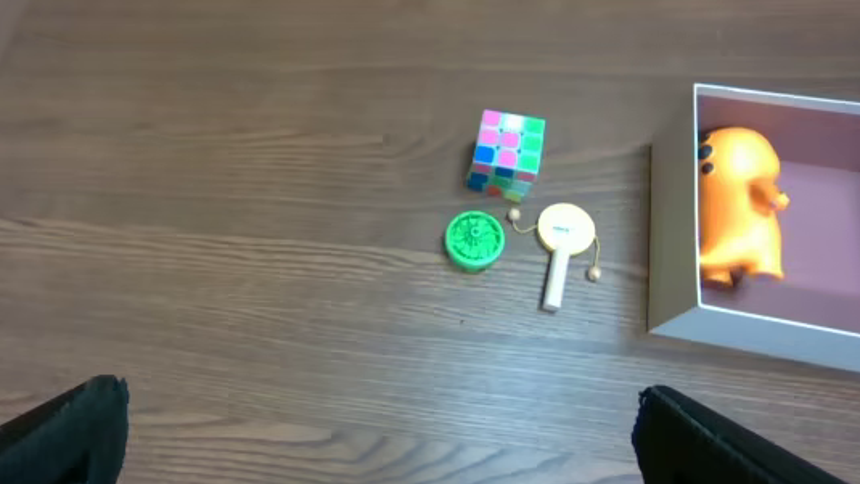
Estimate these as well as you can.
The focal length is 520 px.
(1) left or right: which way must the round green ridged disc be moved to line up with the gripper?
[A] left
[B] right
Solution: [A]
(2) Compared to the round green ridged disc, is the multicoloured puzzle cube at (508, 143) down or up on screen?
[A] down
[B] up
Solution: [B]
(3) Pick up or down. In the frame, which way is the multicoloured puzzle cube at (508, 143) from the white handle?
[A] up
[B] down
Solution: [A]
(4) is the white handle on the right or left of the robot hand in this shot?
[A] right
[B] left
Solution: [A]
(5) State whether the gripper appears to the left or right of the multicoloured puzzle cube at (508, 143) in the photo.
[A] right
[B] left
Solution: [B]
